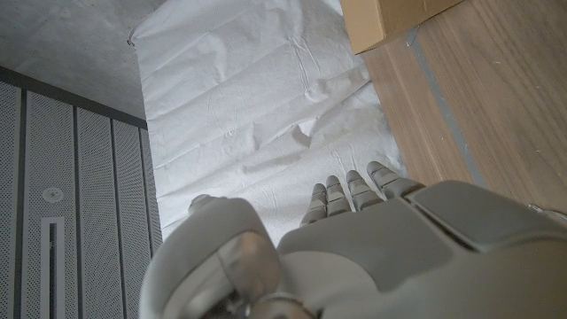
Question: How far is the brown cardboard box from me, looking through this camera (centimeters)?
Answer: 22.4 centimetres.

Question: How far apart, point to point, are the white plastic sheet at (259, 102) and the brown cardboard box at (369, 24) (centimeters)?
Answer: 51.0 centimetres.

